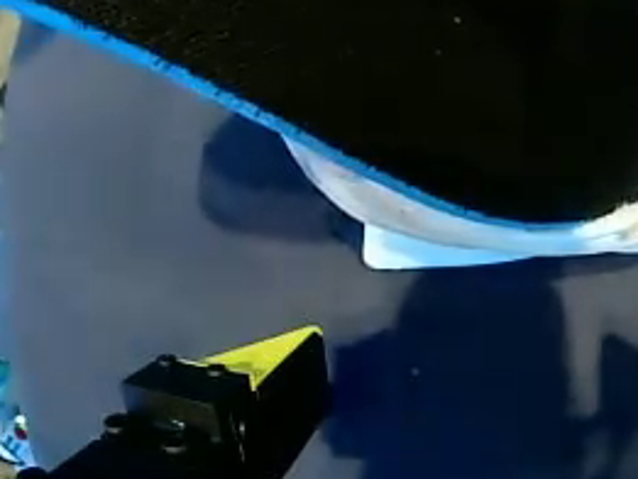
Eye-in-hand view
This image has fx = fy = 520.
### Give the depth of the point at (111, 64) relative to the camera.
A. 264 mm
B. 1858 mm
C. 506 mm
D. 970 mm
A.

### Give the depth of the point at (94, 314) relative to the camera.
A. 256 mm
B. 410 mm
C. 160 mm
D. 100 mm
A.

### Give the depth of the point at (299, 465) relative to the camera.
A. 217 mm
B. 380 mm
A.

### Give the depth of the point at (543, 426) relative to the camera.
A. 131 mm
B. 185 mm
B.

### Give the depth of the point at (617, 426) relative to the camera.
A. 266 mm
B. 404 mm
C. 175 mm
C.

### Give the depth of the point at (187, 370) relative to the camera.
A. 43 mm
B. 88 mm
B.

